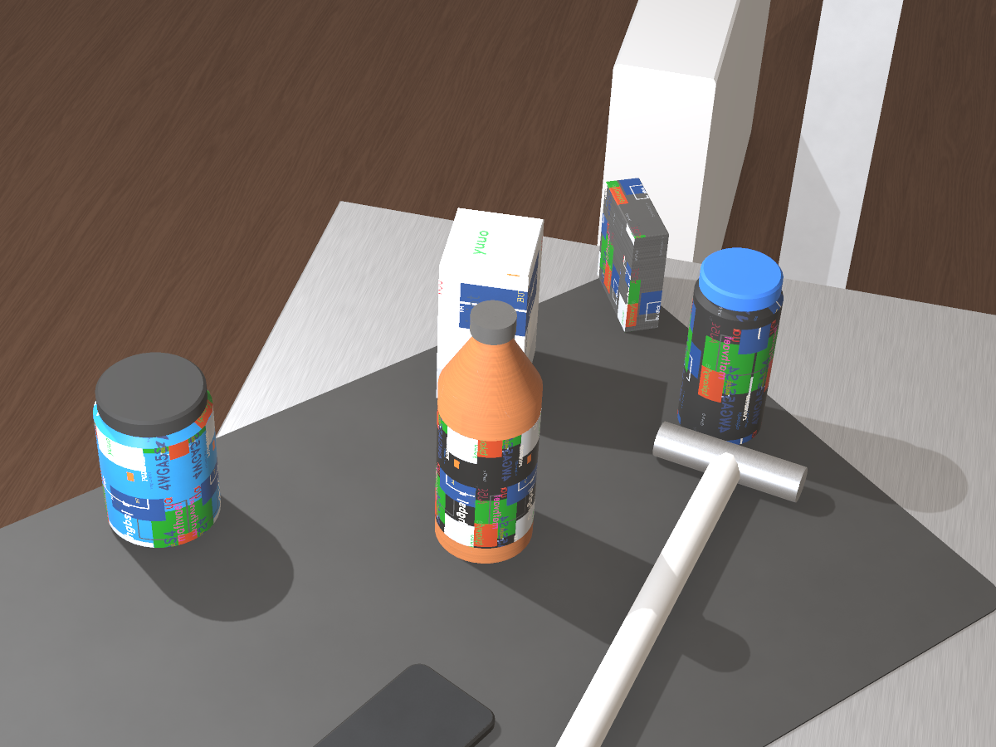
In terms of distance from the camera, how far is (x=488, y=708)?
1.212 m

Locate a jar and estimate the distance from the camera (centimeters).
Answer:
(730, 344), 134.6 centimeters

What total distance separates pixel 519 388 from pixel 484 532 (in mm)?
121

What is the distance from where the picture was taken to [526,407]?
4.057 ft

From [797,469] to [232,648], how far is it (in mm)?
422

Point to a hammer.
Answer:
(675, 563)

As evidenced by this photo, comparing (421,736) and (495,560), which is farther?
(495,560)

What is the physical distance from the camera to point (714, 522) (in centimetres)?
133.2

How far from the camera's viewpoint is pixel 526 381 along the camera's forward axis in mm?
1237

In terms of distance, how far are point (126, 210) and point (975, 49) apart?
1624mm

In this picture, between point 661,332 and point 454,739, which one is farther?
point 661,332

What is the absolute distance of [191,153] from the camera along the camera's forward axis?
3.222m

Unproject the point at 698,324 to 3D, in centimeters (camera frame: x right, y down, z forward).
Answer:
(14.3, -3.5, 135.5)

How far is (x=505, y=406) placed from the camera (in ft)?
4.031

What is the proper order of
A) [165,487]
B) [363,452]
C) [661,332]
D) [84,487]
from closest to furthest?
[165,487] < [363,452] < [661,332] < [84,487]

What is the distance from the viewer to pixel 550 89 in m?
3.419

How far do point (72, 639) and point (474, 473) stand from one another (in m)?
0.287

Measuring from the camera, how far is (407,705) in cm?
121.0

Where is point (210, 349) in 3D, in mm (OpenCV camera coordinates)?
(-431, -37, 2835)
